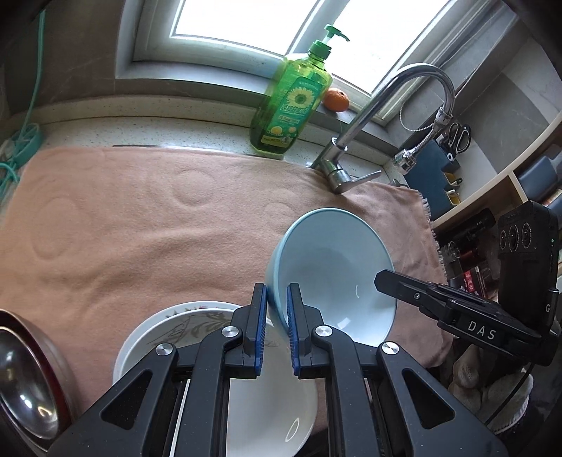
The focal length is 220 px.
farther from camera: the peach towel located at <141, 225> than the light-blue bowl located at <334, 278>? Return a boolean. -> true
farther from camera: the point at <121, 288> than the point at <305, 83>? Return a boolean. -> false
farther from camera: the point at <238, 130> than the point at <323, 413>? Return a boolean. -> true
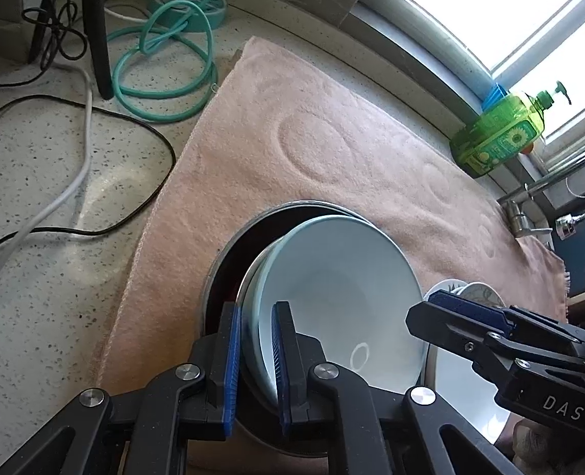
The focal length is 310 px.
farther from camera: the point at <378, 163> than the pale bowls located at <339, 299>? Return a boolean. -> true
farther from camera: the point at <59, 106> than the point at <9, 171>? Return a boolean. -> true
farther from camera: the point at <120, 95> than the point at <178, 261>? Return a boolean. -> true
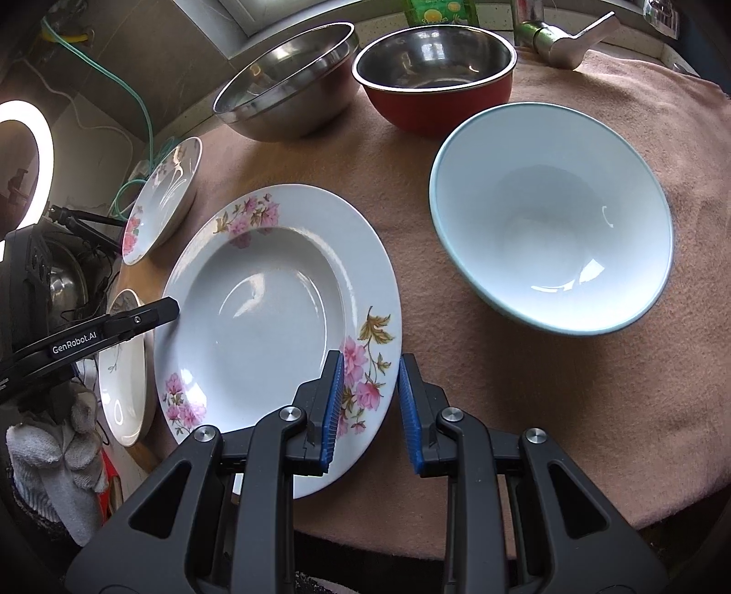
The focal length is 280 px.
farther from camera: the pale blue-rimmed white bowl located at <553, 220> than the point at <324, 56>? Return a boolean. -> false
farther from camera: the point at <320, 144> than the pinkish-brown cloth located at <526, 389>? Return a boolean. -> true
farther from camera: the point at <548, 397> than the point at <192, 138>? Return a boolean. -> false
